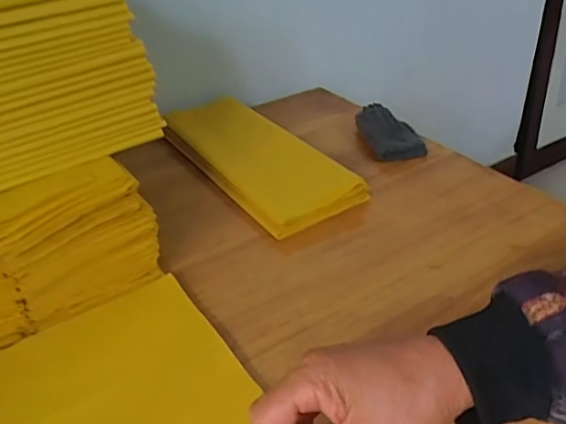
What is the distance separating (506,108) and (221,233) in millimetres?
997

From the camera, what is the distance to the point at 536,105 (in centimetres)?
136.2

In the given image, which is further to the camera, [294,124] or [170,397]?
[294,124]

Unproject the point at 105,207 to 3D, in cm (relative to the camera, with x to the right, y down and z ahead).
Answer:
(-14.7, -0.4, 43.2)

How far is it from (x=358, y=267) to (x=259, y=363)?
143 millimetres

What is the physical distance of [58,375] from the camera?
0.41 metres

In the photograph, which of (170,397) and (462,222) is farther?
(462,222)

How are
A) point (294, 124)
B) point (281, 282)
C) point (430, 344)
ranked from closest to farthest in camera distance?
point (430, 344) < point (281, 282) < point (294, 124)

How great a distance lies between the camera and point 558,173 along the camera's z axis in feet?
4.96

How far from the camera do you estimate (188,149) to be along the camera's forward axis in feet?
2.25

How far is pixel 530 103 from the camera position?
1347 mm

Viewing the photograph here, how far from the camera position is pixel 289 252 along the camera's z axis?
0.52m

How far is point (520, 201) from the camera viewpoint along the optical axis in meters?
0.56

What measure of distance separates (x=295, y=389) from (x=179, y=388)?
0.15 metres

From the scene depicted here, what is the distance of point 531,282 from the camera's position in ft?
0.91

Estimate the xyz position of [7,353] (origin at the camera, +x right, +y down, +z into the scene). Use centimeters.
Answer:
(-22.9, 11.8, 43.1)

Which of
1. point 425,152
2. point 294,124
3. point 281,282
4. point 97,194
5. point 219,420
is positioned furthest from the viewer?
point 294,124

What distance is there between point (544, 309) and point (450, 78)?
112.8 centimetres

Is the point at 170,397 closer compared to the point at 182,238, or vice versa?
the point at 170,397

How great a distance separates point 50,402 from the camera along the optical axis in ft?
1.27

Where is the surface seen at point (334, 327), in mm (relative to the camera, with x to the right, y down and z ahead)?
(44, 98, 442)

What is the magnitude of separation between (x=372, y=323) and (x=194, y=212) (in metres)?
0.26

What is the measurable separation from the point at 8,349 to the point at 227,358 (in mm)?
189
